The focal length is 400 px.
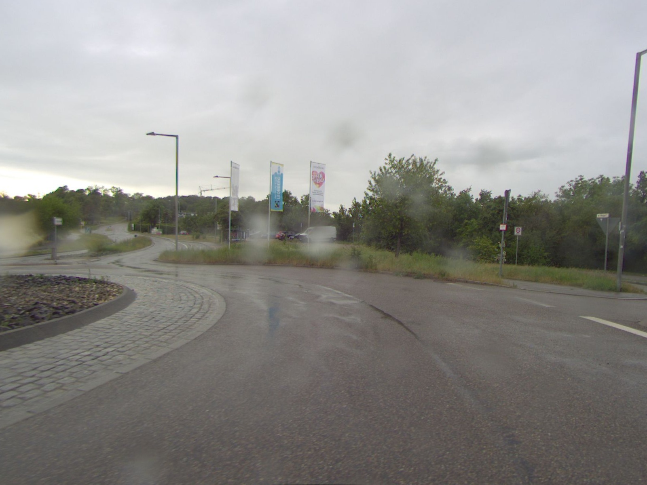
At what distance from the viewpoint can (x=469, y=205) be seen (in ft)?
179

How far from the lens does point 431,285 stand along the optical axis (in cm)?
1149

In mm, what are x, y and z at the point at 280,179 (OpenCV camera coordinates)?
(-3761, -5347, 35194)

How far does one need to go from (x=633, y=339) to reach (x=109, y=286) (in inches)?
404

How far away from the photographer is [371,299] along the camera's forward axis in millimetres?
9078

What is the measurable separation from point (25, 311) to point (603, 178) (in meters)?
62.9

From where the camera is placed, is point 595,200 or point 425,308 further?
point 595,200

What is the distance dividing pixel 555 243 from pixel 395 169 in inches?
1208

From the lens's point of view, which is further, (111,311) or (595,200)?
(595,200)

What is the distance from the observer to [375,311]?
25.2ft

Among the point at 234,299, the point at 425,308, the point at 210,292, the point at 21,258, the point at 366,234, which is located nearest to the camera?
the point at 425,308

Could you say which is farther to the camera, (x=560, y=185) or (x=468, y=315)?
(x=560, y=185)

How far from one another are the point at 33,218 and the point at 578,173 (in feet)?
258

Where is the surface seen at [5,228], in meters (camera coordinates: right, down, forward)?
(-33.74, -1.42, 42.00)

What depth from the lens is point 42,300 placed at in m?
6.79

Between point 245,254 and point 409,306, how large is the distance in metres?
15.4

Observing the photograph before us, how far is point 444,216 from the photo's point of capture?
51.0 meters

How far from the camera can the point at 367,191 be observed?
89.3 ft

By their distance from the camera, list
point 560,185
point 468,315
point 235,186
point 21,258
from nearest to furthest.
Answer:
point 468,315 < point 21,258 < point 235,186 < point 560,185

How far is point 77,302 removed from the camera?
22.6ft

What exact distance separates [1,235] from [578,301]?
50.8 m

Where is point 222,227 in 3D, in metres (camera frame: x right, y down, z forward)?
(-18.13, -2.52, 71.32)

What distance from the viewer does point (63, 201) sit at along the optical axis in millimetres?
61618
